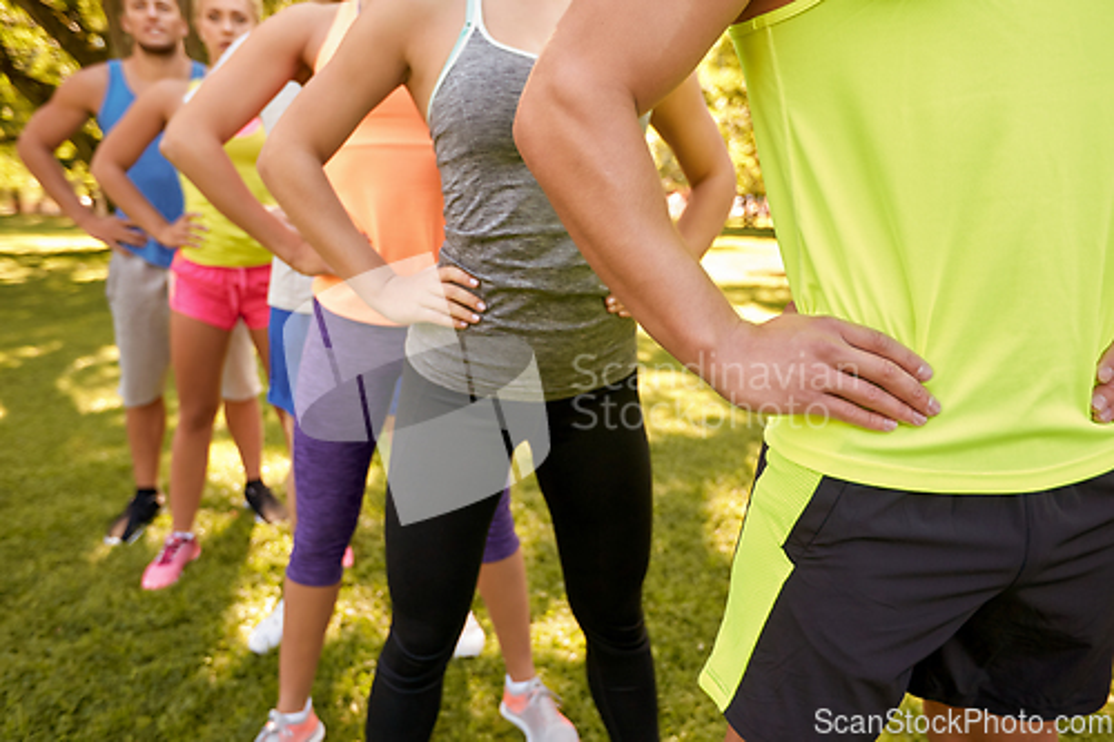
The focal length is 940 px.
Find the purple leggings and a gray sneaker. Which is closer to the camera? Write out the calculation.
Purple leggings: pixel (348, 442), depth ≈ 148.1 cm
Gray sneaker: pixel (538, 716), depth ≈ 172.8 cm
Comparison: 148.1 < 172.8
Closer to the camera: purple leggings
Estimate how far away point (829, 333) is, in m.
0.863
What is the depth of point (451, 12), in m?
1.161
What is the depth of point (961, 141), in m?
0.812
